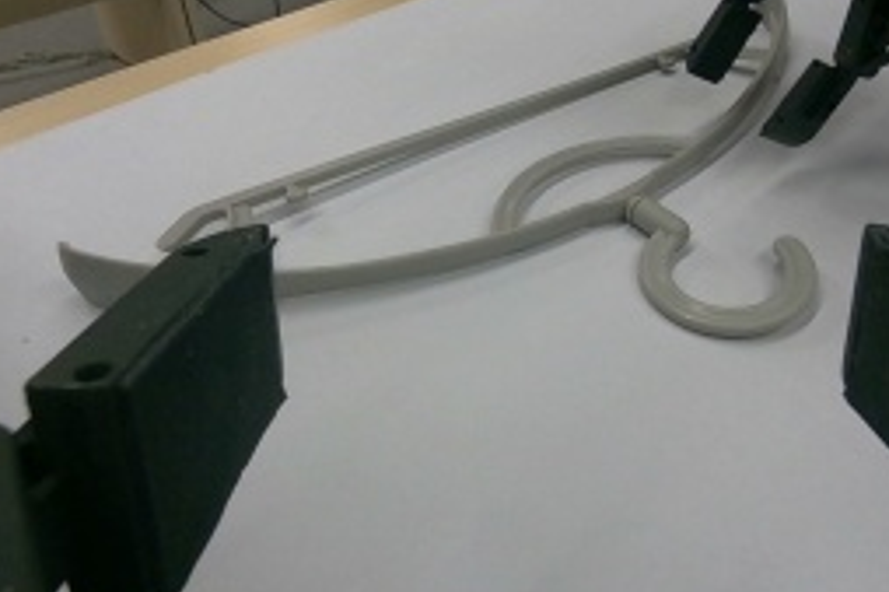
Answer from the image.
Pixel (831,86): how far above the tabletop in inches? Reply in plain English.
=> Its height is 1.8 inches.
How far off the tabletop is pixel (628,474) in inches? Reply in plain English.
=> Its height is 0.0 inches.
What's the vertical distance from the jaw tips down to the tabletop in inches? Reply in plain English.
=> I'd estimate 4.9 inches.
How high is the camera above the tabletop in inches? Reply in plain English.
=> It's 7.8 inches up.
